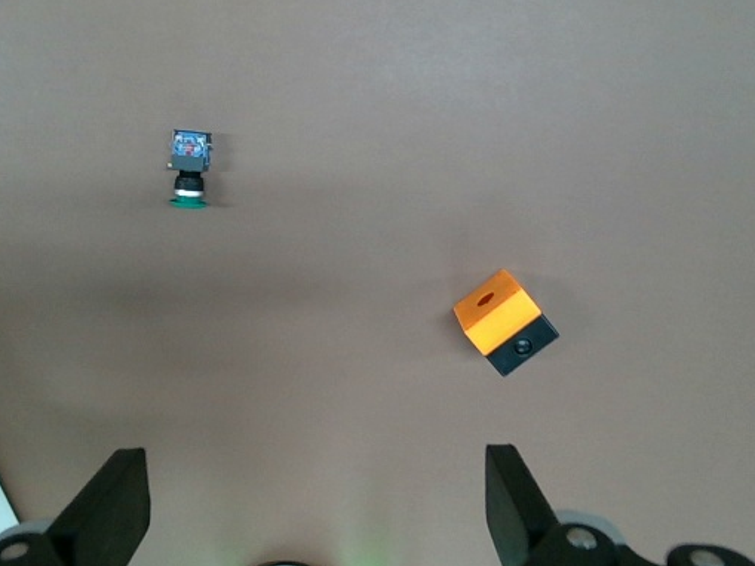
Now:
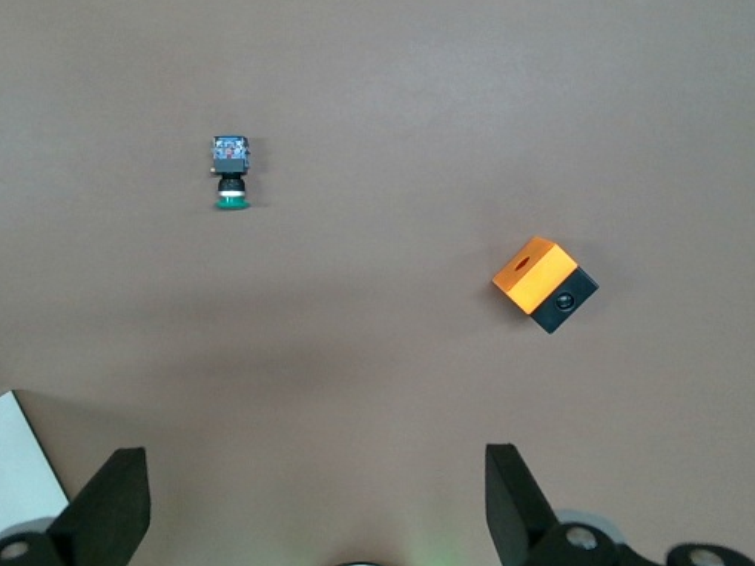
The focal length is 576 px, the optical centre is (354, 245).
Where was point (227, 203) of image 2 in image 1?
[183, 203]
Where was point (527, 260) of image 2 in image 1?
[490, 296]
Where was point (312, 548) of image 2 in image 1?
[243, 545]
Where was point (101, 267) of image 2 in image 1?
[43, 251]
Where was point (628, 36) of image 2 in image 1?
[629, 71]
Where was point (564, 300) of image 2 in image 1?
[522, 344]
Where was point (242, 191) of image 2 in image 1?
[200, 191]
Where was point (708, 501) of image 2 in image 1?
[633, 536]
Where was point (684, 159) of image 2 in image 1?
[666, 207]
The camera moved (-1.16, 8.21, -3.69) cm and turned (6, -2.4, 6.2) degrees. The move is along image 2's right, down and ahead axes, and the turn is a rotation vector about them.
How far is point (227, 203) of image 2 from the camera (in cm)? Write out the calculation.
Same point in image 1: (183, 203)
Lens distortion: small
With the camera's turn undone = (183, 203) rotated by (-6, 2.4, -6.2) degrees = (209, 281)
Parallax in y = 281 - 203 = 78 px
Pixels from centre = 281 - 245 = 36 px
Depth = (focal length * move down - pixels from centre * move ahead) / parallax = (576 * 8.21 - 36 * (-3.69)) / 78 = (4728.96 - (-132.84)) / 78 = 4861.8 / 78 = 62.3 cm
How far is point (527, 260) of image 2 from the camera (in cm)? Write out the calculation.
Same point in image 1: (490, 296)
Lens distortion: small
With the camera's turn undone = (490, 296) rotated by (-6, 2.4, -6.2) degrees = (526, 342)
Parallax in y = 342 - 260 = 82 px
Pixels from centre = 342 - 245 = 97 px
Depth = (focal length * move down - pixels from centre * move ahead) / parallax = (576 * 8.21 - 97 * (-3.69)) / 82 = (4728.96 - (-357.93)) / 82 = 5086.89 / 82 = 62.0 cm
